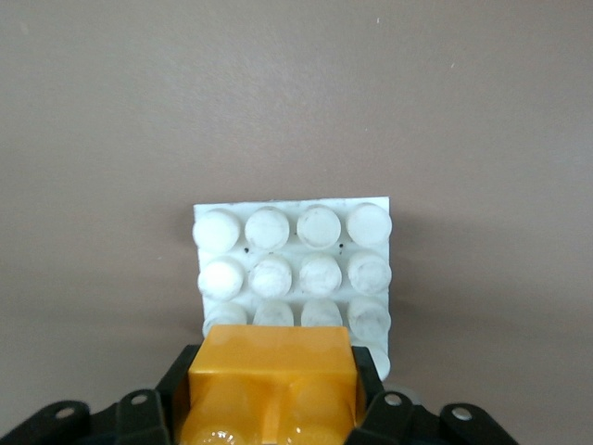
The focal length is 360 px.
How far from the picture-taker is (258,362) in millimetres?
131

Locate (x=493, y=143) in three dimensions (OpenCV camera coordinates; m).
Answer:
(0.129, -0.055, 0.238)

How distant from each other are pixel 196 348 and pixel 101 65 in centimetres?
18.4

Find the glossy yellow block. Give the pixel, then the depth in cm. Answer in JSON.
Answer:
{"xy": [271, 385], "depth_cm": 12.6}

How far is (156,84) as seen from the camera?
22.4 centimetres

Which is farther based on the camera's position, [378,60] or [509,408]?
[509,408]

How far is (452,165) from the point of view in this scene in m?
0.239

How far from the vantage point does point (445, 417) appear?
0.104 metres

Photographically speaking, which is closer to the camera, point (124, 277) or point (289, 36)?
point (289, 36)

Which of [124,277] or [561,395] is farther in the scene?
[561,395]

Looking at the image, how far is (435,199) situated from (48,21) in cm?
26.7

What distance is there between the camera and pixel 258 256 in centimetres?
24.0

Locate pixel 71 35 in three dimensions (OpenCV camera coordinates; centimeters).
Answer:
(-13.9, -11.6, 21.7)

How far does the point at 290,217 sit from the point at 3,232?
0.630ft

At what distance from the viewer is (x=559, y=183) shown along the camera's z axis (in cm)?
24.4

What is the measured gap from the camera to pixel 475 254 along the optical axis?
0.825 ft

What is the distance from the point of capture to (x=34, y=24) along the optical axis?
0.215m

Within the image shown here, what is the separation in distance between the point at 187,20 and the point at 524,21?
0.690 feet
